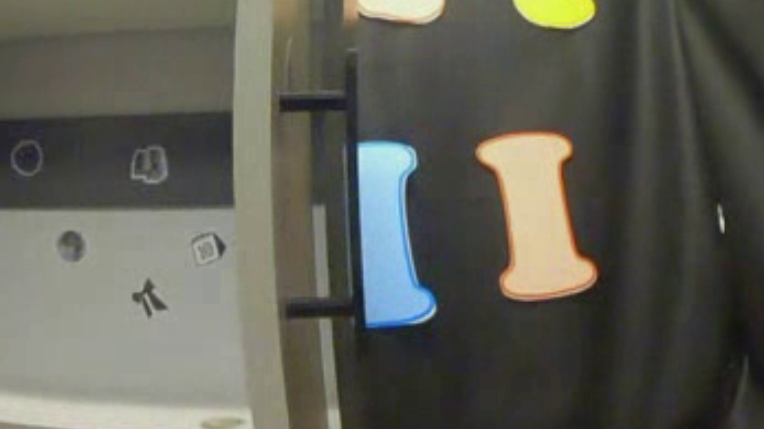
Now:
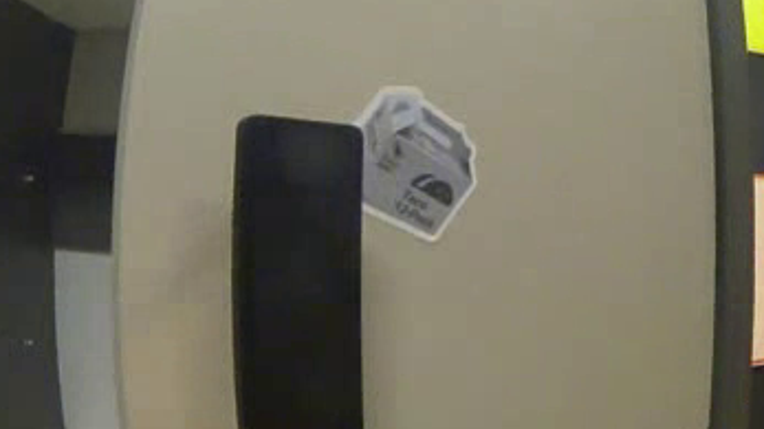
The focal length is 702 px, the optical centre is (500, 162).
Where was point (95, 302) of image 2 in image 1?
out of view
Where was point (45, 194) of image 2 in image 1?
out of view
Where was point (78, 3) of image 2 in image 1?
out of view
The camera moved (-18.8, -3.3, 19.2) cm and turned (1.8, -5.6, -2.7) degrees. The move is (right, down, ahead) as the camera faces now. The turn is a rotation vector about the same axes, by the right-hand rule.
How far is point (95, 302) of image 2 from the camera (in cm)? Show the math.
In image 1: out of view, so can't triangulate
Depth ≈ 56.7 cm
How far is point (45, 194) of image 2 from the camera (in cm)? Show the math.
In image 1: out of view, so can't triangulate
Depth ≈ 55.5 cm
